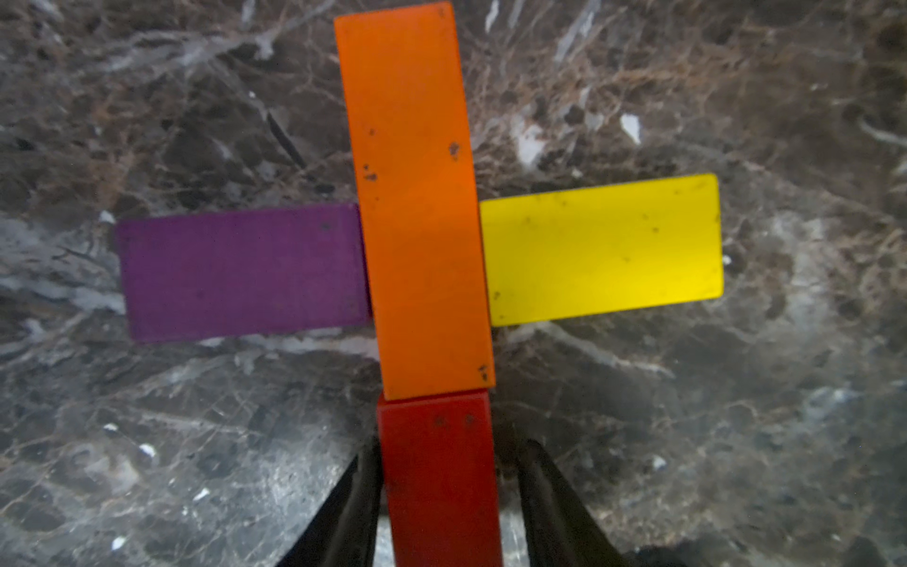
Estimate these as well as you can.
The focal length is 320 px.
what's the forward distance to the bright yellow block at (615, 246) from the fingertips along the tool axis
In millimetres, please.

Roughly 12 mm

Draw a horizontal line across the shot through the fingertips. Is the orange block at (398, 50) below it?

No

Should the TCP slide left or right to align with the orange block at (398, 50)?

Left

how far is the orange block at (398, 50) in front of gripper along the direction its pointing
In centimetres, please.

Roughly 2.7 cm

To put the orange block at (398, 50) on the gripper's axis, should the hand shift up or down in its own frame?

Up

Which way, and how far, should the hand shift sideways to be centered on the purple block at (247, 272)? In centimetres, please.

4.8 cm left

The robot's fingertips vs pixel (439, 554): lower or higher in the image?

Higher

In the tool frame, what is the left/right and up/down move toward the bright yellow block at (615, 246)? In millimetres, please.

42 mm right, 58 mm up

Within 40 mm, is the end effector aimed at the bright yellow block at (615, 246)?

No

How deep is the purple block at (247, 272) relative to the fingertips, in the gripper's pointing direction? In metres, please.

Roughly 0.007 m

